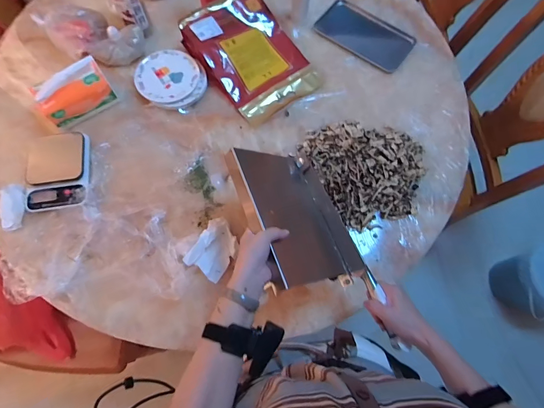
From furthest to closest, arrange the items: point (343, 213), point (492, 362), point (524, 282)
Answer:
1. point (492, 362)
2. point (524, 282)
3. point (343, 213)

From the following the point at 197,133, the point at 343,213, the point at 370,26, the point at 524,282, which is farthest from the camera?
the point at 524,282

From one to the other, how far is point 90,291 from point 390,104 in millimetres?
818

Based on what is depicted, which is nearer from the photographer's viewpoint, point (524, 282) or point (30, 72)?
point (30, 72)

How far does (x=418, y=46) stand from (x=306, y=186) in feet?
1.873

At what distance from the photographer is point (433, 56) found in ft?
2.948

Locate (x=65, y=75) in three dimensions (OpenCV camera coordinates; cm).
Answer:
(-45.3, -28.1, 72.2)

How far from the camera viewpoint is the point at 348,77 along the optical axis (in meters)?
0.889

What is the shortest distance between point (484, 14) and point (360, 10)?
41.9cm

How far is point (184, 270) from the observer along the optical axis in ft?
2.168

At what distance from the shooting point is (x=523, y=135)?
1002 millimetres

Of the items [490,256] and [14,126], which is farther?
[490,256]

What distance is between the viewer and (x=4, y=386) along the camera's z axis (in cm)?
152.3

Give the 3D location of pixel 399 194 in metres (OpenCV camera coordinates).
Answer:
(0.288, -0.021, 0.744)

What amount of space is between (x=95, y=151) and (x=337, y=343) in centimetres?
66.7

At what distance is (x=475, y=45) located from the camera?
1.078 m

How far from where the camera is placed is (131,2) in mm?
799

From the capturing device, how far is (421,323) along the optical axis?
507mm

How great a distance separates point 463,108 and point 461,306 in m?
1.044

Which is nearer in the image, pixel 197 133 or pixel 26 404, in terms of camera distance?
pixel 197 133

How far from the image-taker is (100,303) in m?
0.671

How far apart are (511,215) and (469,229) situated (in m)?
0.165

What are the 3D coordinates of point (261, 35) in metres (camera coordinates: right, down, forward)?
(-0.029, -0.445, 0.870)
